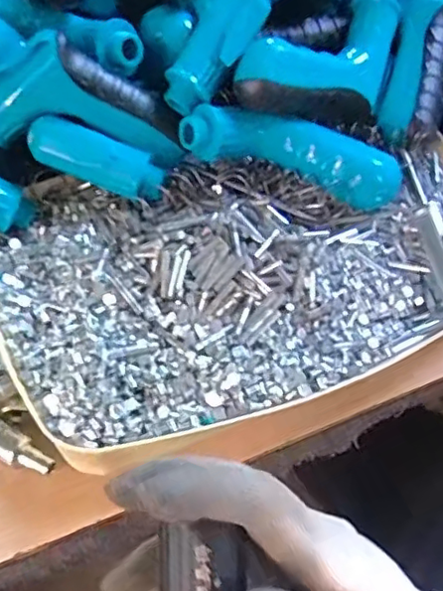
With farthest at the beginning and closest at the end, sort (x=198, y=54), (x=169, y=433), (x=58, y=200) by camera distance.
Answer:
1. (x=58, y=200)
2. (x=198, y=54)
3. (x=169, y=433)

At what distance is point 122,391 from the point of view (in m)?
0.334

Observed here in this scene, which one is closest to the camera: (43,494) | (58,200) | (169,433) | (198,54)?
(169,433)

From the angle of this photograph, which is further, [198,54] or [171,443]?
[198,54]

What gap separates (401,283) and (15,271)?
24.9 cm

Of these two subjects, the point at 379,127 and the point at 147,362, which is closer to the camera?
the point at 147,362

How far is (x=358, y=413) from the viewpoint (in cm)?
38.5

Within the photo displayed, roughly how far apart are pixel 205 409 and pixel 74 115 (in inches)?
8.27

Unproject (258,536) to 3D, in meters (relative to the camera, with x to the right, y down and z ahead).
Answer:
(0.014, 0.091, 0.217)

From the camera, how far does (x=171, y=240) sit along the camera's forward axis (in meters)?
0.373

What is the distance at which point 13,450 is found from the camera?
1.163ft

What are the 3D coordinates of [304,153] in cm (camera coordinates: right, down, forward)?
(5.5, -9.2, 41.3)

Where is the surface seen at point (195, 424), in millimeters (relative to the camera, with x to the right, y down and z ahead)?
(-15, 72, 326)

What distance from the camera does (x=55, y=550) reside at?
1.112ft

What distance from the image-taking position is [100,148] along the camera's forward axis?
1.326ft

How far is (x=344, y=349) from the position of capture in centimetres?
35.6

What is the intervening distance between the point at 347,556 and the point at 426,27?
373 mm

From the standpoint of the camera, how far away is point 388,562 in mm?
239

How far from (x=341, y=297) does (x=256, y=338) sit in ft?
0.210

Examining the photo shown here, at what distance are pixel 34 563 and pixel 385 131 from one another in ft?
1.189

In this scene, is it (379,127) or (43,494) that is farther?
(379,127)

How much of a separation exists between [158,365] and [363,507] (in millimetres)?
354

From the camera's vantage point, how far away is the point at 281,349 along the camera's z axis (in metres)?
0.350
